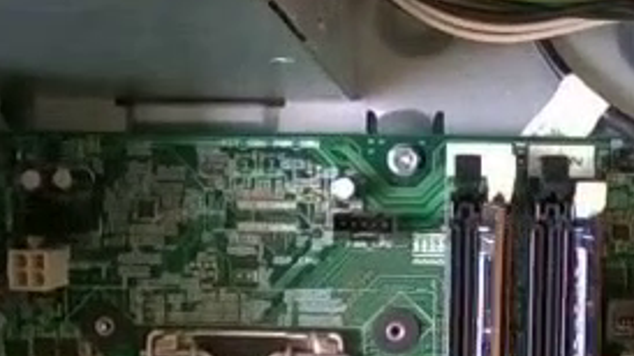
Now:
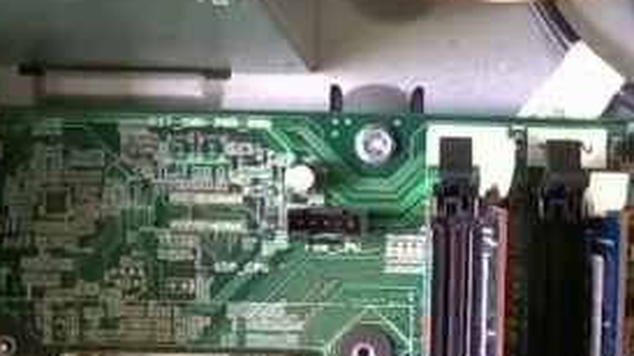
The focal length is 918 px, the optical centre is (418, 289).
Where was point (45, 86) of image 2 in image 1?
[135, 115]
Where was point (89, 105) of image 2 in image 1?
[171, 130]
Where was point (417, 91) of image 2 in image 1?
[438, 115]
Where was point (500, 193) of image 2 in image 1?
[505, 199]
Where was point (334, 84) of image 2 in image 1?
[369, 110]
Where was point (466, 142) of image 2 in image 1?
[476, 158]
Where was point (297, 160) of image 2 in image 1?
[340, 173]
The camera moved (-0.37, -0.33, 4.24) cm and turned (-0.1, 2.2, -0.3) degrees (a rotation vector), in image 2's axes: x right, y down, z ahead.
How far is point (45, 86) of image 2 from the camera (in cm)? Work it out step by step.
Match in image 1: (135, 115)
Lens distortion: small
With the camera's turn undone = (135, 115) rotated by (0.1, -2.2, 0.3) degrees = (97, 110)
Parallax in x = 97 - 45 = 52 px
Pixels from centre = 97 - 418 = -321 px
Depth = (focal length * move right - pixels from centre * move ahead) / parallax = (918 * (-0.37) - (-321) * 4.24) / 52 = (-339.66 - (-1361.04)) / 52 = 1021.38 / 52 = 19.6 cm
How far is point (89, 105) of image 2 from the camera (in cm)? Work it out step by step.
Match in image 1: (171, 130)
Lens distortion: small
With the camera's turn undone = (171, 130) rotated by (0.1, -2.2, 0.3) degrees = (134, 125)
Parallax in x = 134 - 89 = 45 px
Pixels from centre = 134 - 418 = -284 px
Depth = (focal length * move right - pixels from centre * move ahead) / parallax = (918 * (-0.37) - (-284) * 4.24) / 45 = (-339.66 - (-1204.16)) / 45 = 864.5 / 45 = 19.2 cm
